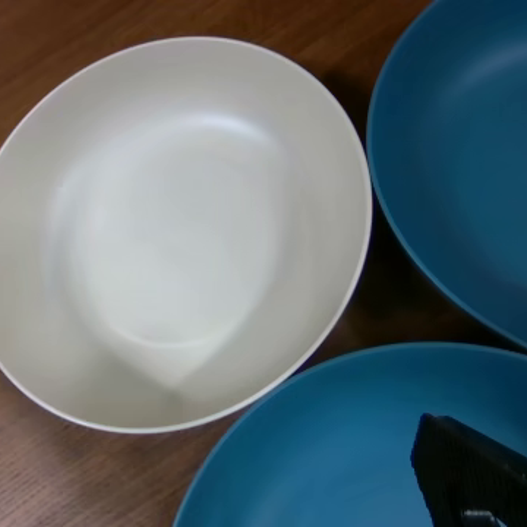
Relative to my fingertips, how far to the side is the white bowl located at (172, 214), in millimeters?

Left: 17mm

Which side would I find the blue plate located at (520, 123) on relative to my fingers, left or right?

Right

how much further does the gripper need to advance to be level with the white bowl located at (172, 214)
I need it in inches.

7.5in

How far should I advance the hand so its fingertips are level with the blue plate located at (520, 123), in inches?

7.1in

